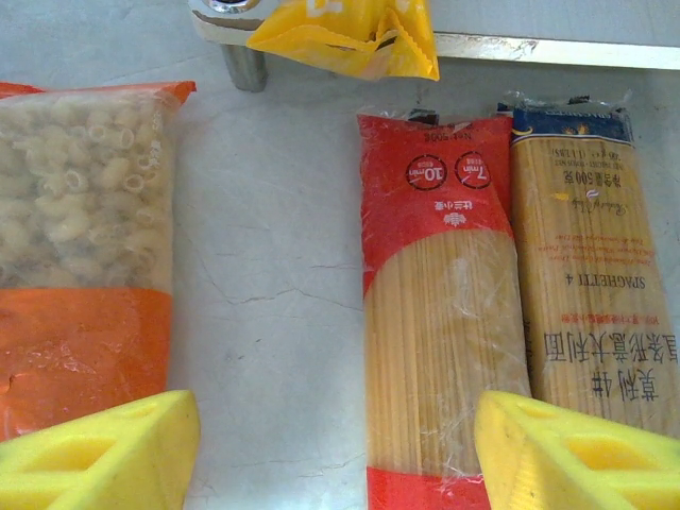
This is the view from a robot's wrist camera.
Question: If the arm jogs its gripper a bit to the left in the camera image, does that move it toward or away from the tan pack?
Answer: away from

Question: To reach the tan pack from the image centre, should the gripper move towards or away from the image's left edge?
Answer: away from

